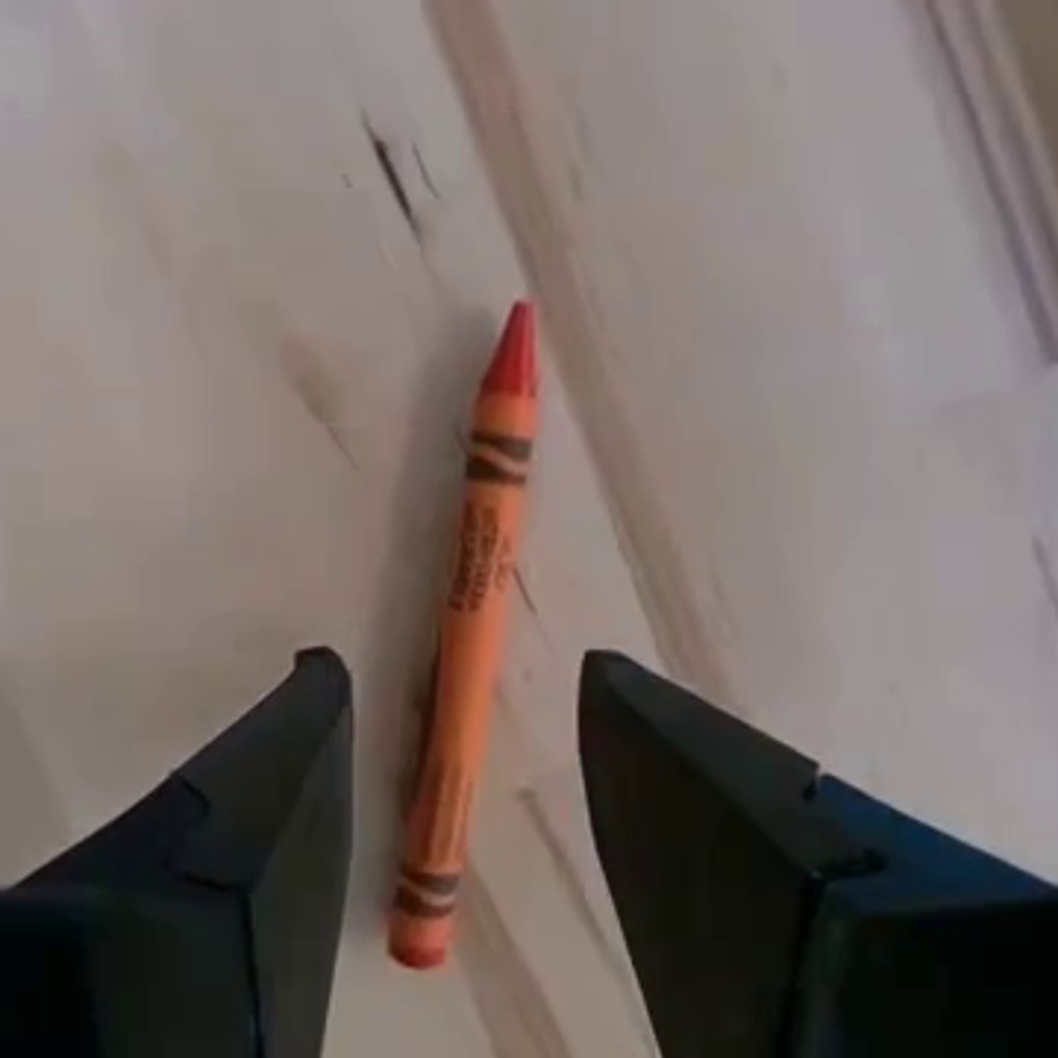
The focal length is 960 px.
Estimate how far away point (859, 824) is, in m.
0.07
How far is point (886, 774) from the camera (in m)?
0.14
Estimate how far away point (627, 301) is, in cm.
12.9
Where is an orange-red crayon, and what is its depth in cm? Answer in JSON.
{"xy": [468, 559], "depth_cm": 12.6}
